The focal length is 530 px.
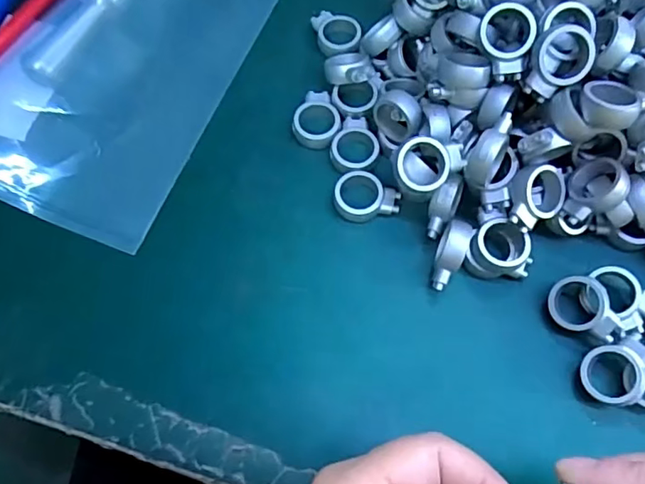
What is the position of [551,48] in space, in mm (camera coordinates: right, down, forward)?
(106, -89, 242)

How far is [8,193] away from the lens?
0.270m

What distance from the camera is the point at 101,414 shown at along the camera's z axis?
0.247m

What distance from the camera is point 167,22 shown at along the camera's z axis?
0.317m

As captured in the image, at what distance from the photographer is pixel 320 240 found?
277 mm

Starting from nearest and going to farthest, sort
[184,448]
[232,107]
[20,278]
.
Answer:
[184,448] → [20,278] → [232,107]

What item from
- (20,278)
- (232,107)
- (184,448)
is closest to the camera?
(184,448)

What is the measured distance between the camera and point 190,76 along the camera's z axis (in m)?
0.313

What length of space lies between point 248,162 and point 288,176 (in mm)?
23

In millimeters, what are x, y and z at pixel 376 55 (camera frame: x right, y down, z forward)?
(31, -105, 299)

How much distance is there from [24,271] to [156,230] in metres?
0.065

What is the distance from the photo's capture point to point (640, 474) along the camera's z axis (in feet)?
0.514

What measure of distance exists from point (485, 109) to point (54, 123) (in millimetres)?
225

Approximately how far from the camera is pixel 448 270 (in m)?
0.252

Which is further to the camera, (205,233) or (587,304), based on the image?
(205,233)

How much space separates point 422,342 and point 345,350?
0.120ft

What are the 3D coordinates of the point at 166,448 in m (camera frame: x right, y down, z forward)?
(-0.069, 0.092, 0.242)

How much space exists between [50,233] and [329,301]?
14.2 cm

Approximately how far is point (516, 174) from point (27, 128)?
25.5 centimetres

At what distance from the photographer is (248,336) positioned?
0.258 meters

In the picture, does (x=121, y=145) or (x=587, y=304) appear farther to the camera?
(x=121, y=145)

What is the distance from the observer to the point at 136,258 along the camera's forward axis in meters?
0.273
